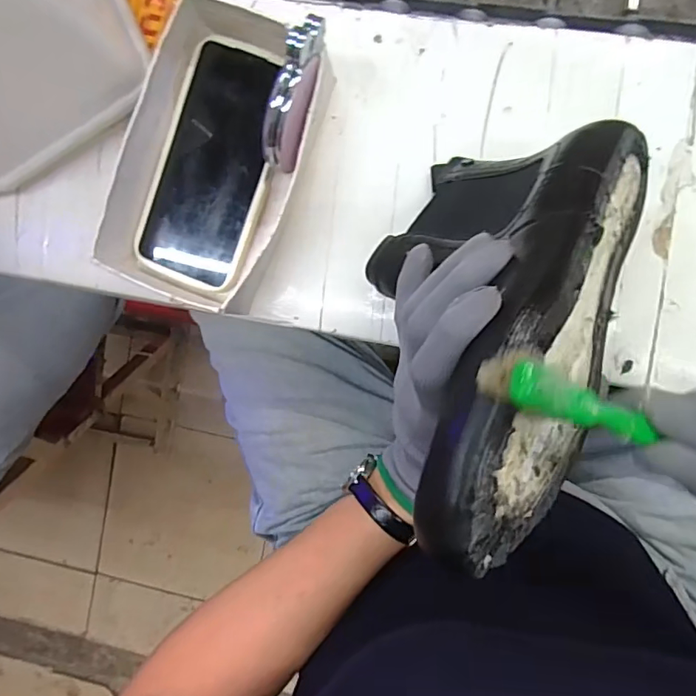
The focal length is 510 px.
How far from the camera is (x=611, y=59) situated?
0.344m

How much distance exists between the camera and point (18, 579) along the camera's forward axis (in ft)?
4.156

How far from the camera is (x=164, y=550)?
1253 millimetres

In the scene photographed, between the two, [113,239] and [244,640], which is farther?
[113,239]

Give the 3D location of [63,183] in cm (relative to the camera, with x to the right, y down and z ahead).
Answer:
(-22.3, -12.9, 40.2)

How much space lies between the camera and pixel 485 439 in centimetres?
18.5

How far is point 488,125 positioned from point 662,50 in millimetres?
120

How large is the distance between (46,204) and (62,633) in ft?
4.465

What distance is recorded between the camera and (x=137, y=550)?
1266 mm

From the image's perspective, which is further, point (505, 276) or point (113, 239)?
point (113, 239)

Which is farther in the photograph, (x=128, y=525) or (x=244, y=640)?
(x=128, y=525)

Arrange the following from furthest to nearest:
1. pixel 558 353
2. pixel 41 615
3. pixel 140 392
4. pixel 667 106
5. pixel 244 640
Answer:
pixel 41 615 > pixel 140 392 > pixel 667 106 > pixel 244 640 > pixel 558 353

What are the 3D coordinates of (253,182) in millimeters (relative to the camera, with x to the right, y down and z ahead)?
(-67, -118, 364)

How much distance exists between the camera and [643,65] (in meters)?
0.342

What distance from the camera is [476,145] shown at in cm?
36.1

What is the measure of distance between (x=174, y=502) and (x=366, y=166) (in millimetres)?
1097

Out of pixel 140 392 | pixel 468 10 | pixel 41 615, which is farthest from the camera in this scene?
pixel 41 615

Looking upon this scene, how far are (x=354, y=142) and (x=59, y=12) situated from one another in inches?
7.51

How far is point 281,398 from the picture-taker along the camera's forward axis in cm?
47.5

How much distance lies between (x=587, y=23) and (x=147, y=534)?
130.2 centimetres

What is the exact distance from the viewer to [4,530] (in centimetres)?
120.5

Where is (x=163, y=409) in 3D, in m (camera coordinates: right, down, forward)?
(-0.436, 0.146, 1.215)

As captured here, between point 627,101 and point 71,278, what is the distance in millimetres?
426
